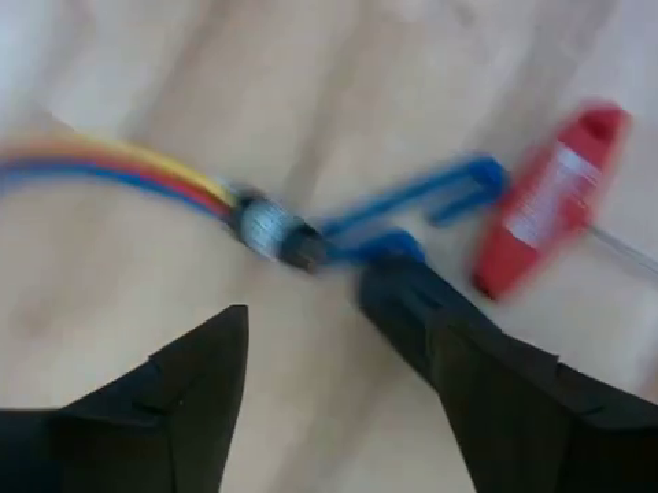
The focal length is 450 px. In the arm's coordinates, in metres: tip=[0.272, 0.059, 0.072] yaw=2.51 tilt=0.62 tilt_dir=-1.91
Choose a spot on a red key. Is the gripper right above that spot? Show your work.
Red key: at (546, 199)
Where the gripper would land: (359, 340)
Offset right in the picture ≈ 0.066 m
Offset up in the picture ≈ 0.045 m
Picture right, in the arm's axes = (cos(yaw), sin(yaw)) = (cos(2.51), sin(2.51)) = (-0.807, 0.590)
Picture up, in the arm's axes = (-sin(yaw), cos(yaw)) = (-0.590, -0.807)
Move = offset right · picture right + offset up · picture up = 0.066 · (-0.807, 0.590) + 0.045 · (-0.590, -0.807) = (-0.080, 0.003) m
Target = tip + move = (0.272, 0.059) + (-0.080, 0.003) = (0.192, 0.062) m
Length of the move = √((-0.080)² + 0.003²) = 0.080 m
Lined up (within 0.02 m)? 0.080 ≥ 0.02, so no
